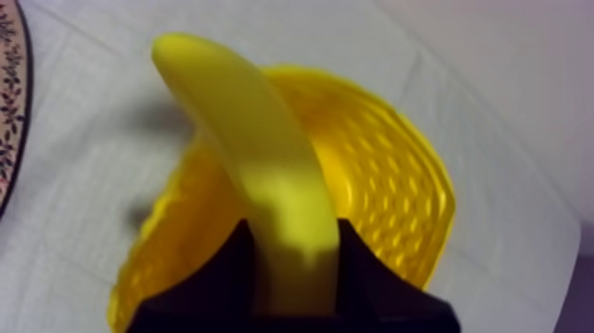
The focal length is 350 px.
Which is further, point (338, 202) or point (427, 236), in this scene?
point (338, 202)

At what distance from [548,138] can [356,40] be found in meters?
0.309

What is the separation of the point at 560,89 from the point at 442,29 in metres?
0.160

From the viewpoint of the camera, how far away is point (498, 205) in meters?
0.399

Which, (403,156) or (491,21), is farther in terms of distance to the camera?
(491,21)

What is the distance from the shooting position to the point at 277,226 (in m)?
0.101

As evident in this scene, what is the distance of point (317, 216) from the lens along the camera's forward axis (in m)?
0.104

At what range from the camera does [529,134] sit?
16.01 inches

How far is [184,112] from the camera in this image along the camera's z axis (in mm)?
261

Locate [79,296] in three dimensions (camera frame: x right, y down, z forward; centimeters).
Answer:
(-18.3, 10.4, 22.0)

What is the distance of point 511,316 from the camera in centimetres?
41.2

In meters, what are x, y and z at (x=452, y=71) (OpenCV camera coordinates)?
(0.173, -0.115, 0.373)

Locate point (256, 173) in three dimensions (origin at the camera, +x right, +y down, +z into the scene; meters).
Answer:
(-0.015, 0.002, 0.100)

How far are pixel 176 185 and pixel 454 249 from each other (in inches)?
12.73

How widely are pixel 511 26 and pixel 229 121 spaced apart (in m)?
0.317

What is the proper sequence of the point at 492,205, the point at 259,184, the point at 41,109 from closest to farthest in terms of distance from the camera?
1. the point at 259,184
2. the point at 41,109
3. the point at 492,205

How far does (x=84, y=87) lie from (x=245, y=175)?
21.6 centimetres

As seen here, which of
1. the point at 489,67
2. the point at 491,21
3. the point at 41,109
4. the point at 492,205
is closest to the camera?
the point at 41,109

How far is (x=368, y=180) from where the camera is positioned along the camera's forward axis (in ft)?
0.973

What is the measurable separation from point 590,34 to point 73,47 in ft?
1.539

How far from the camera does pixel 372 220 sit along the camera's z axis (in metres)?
0.292

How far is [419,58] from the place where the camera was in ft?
1.164

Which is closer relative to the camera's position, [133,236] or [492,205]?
[133,236]
